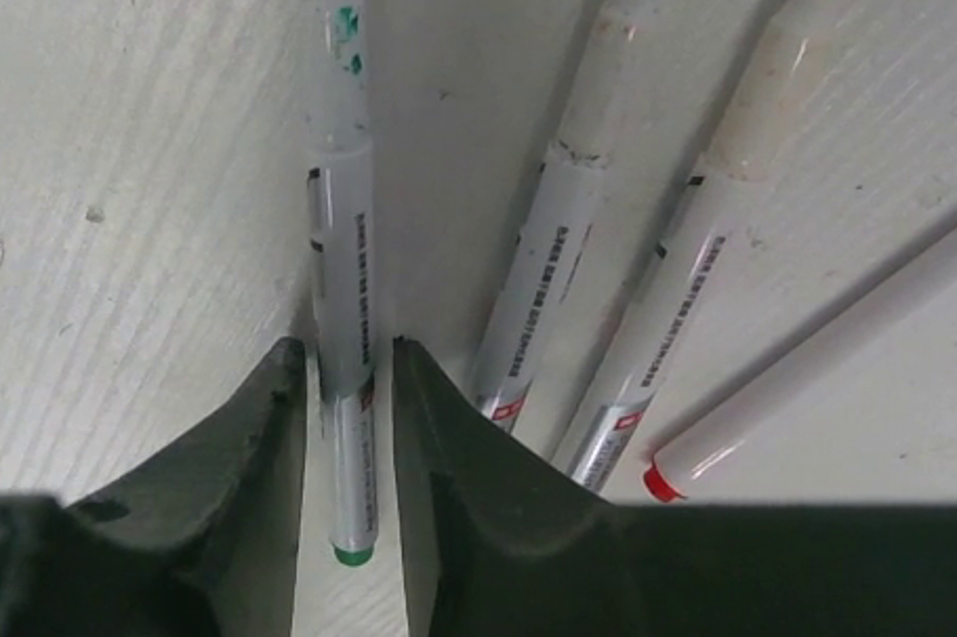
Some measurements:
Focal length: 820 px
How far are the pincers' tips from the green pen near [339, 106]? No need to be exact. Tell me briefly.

50 mm.

